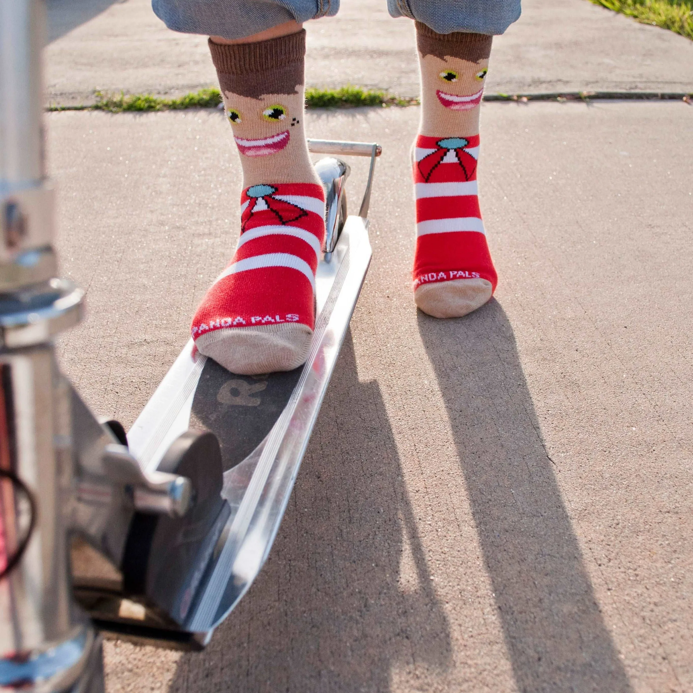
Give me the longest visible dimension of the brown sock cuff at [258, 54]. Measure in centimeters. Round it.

8 centimetres

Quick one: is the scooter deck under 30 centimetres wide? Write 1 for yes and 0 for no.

1

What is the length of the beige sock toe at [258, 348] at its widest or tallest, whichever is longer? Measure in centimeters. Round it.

9 centimetres

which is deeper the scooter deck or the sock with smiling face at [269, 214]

the sock with smiling face

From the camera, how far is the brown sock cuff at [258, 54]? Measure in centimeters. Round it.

90 centimetres

